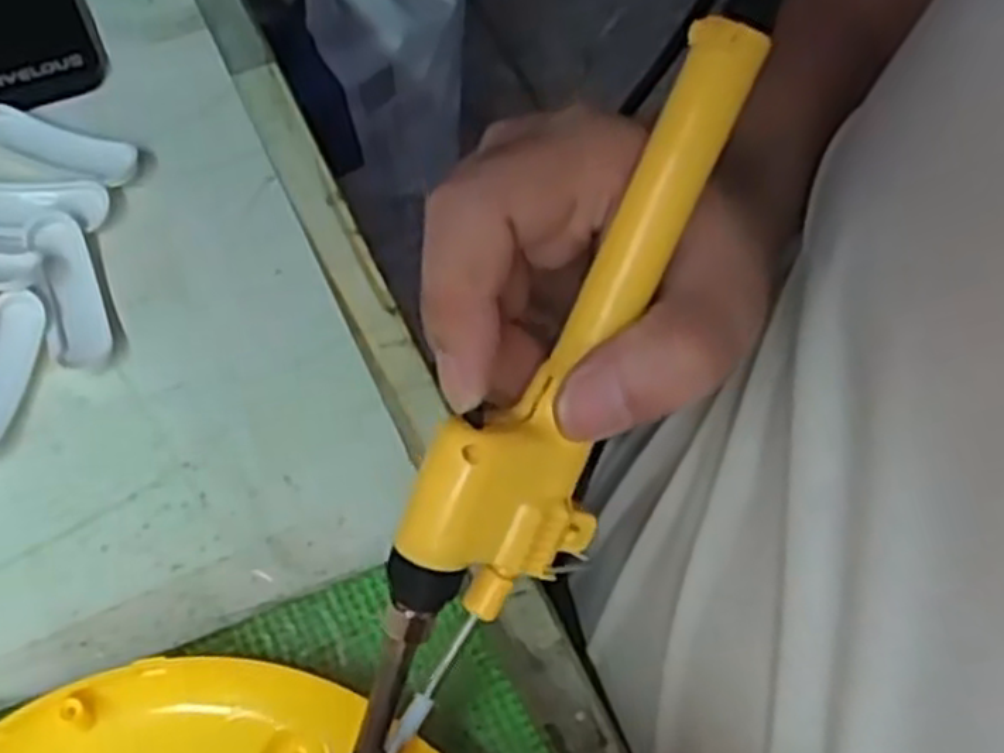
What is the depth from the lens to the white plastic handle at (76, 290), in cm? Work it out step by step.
Edges: (55, 215), (88, 368)
Actual size across the line of sight ≈ 6.0 cm
Size in the image = √((88 − 55)² + (368 − 215)²) = 157 px
Focal length ≈ 1020 px
Distance from the camera = focal length × actual size / size in the image = 1020 × 6.0 / 157 = 39.0 cm
